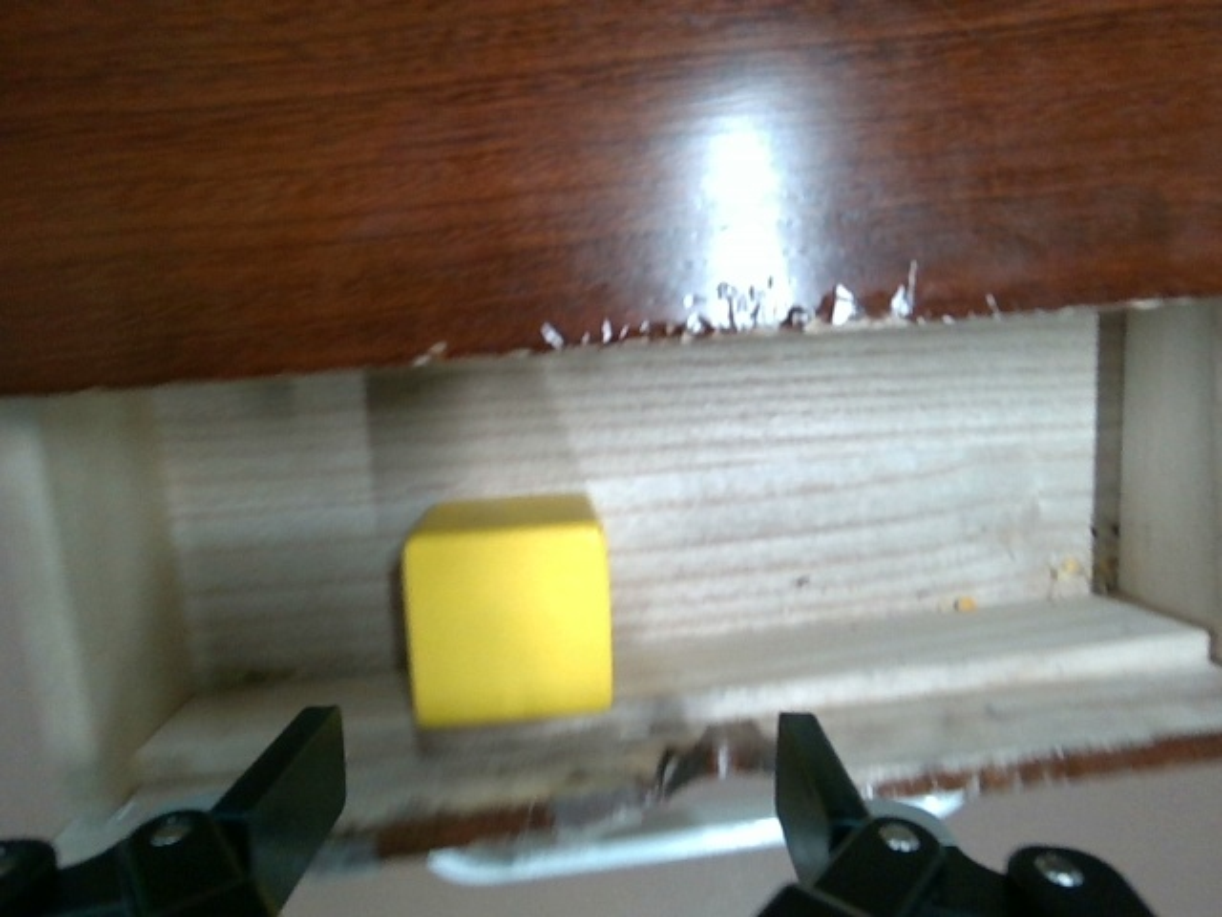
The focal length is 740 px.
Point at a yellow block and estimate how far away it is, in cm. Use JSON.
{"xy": [506, 587], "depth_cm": 18.9}
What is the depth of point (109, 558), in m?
0.187
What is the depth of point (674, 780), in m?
0.186
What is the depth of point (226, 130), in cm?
13.1
